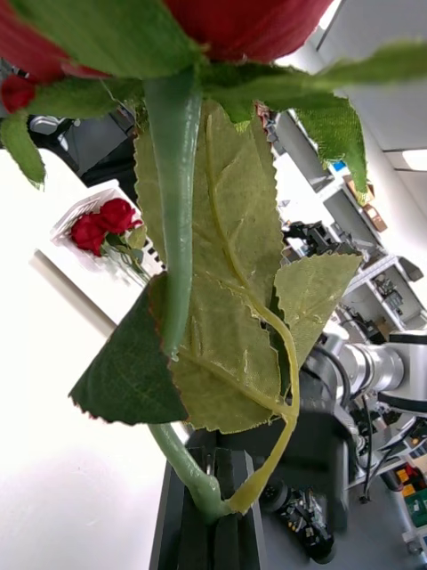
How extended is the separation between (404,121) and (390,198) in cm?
118.9

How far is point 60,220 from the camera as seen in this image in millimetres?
622

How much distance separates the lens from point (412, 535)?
12.740 ft

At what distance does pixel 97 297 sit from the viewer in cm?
64.5

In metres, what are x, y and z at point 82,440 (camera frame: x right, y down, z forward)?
(-0.175, 0.210, 0.469)

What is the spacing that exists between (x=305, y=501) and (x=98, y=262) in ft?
6.968

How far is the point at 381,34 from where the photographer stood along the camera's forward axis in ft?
12.587

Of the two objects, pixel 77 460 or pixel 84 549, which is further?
pixel 77 460

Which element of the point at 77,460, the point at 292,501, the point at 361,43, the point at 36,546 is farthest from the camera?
the point at 361,43

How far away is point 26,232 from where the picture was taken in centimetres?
63.3

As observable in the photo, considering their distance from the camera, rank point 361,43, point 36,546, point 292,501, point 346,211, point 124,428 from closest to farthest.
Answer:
point 36,546 < point 124,428 < point 292,501 < point 361,43 < point 346,211

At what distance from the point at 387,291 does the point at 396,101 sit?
2637mm

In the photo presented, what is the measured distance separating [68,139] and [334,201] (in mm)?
3849

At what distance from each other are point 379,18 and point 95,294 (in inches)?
184.79

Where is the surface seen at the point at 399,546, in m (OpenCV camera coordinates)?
(1.972, 2.739, 3.618)

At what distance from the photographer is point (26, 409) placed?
0.431 meters

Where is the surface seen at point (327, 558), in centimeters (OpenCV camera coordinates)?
(68.7, 161.9, 203.9)

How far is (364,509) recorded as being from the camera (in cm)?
343.3

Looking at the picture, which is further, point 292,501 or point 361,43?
point 361,43

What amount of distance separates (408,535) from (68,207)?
5.083m

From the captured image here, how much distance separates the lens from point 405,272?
524.7 cm

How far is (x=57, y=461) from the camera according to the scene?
422mm

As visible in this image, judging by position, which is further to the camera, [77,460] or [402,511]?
[402,511]
